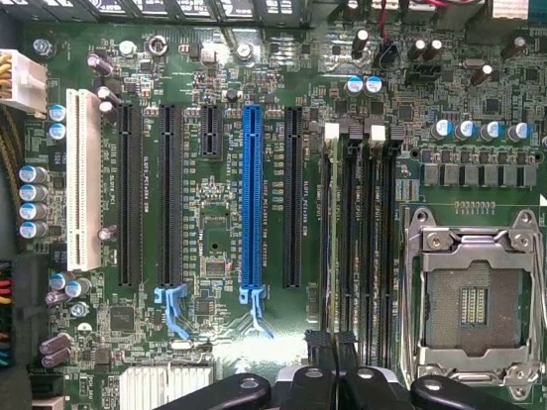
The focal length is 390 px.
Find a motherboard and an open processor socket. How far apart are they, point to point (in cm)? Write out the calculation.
Motherboard: at (217, 178), depth ≈ 20.0 cm
Open processor socket: at (474, 296), depth ≈ 20.5 cm
Offset across the image ≈ 14.7 cm
Depth offset = 20.5 - 20.0 = 0.5 cm
Straight-line distance = sqrt(offset across the image^2 + depth offset^2) = sqrt(14.7^2 + 0.5^2) = 14.7 cm
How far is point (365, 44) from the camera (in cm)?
19.4
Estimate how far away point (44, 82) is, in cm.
19.1
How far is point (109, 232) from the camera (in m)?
0.189
